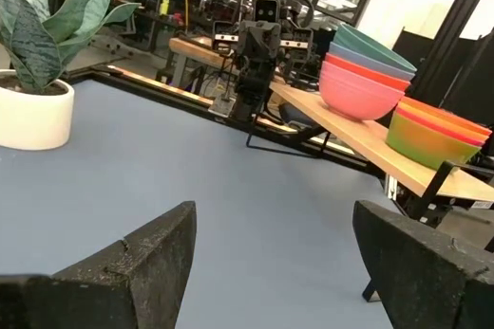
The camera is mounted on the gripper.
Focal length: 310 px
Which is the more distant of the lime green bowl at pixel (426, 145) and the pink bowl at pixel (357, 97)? the pink bowl
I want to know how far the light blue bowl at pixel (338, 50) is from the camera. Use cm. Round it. 50 centimeters
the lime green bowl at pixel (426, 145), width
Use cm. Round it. 4 centimeters
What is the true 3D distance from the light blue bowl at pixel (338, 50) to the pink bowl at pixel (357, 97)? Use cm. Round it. 8 centimeters
